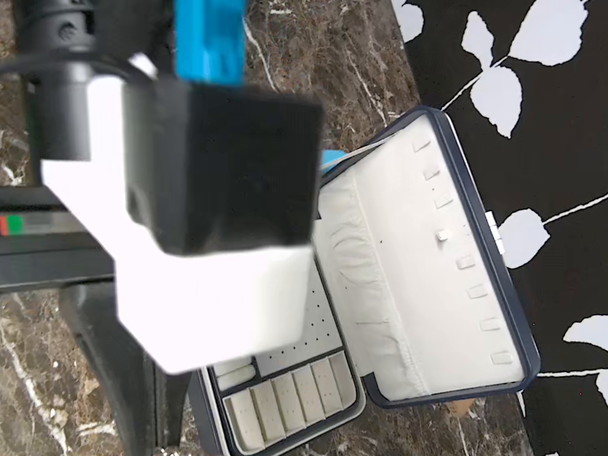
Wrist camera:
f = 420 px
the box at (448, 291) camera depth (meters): 0.375
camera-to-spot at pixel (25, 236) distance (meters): 0.125
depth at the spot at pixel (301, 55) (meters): 0.652
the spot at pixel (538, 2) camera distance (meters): 0.619
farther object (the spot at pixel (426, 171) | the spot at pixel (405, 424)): spot at pixel (405, 424)
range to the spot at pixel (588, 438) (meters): 0.560
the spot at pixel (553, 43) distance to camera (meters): 0.602
